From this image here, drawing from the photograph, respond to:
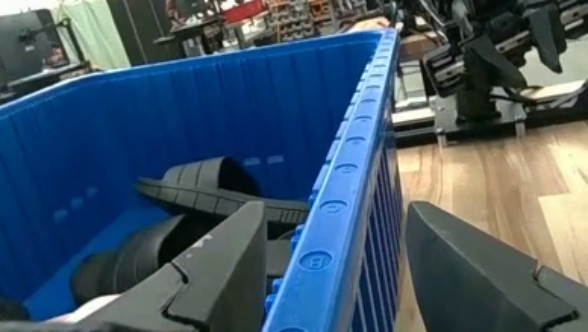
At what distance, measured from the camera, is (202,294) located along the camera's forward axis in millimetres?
65

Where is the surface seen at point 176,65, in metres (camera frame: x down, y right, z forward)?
(-0.127, -0.148, 0.618)

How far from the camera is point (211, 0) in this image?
6.037 metres

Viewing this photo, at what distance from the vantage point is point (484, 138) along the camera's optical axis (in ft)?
2.313

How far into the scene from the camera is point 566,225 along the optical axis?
0.460 m

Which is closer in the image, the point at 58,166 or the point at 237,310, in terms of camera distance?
the point at 237,310

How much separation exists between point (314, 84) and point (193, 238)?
0.772ft

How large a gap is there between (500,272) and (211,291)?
42mm

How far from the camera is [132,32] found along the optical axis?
222.03 inches

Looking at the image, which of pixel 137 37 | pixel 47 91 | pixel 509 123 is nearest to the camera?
pixel 47 91

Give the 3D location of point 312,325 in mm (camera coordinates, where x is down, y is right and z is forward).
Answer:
(35, 4, 111)

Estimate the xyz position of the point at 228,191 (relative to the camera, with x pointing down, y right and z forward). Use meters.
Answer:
(0.025, -0.065, 0.492)

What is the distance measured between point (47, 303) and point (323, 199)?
18.32 inches

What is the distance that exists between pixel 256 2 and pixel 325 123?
5.668m

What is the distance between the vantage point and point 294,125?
0.619 m

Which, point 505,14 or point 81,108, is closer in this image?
point 505,14

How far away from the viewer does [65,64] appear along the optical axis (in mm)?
4776

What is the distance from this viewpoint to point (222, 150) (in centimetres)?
65.2

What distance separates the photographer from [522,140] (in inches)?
26.09

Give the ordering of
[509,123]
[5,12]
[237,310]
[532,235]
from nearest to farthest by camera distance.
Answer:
[237,310] < [532,235] < [509,123] < [5,12]

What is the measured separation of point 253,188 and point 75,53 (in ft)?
16.330

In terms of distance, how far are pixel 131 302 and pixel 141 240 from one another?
0.439 meters
